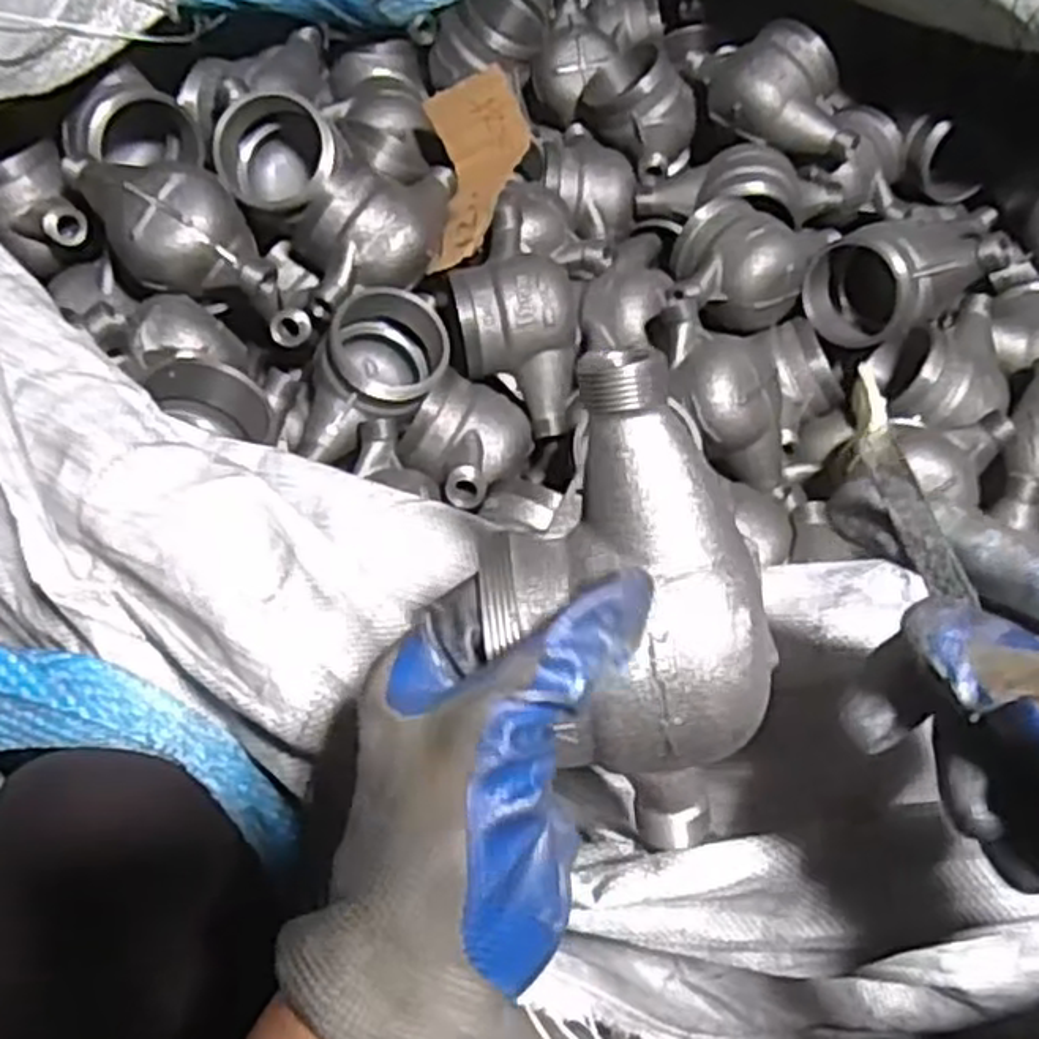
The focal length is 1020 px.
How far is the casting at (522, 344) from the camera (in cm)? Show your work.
Opposite edges: (506, 258), (541, 439)
Physical span: about 12.7 cm
Span in pixels = sqrt((541 - 506)^2 + (439 - 258)^2) = 184 px
Depth = focal length * physical span / span in pixels = 1020 * 12.7 / 184 = 70.4 cm
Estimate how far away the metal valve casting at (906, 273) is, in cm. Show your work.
Opposite edges: (805, 313), (992, 213)
Physical span: about 14.8 cm
Span in pixels = sqrt((992 - 805)^2 + (313 - 213)^2) = 212 px
Depth = focal length * physical span / span in pixels = 1020 * 14.8 / 212 = 71.2 cm
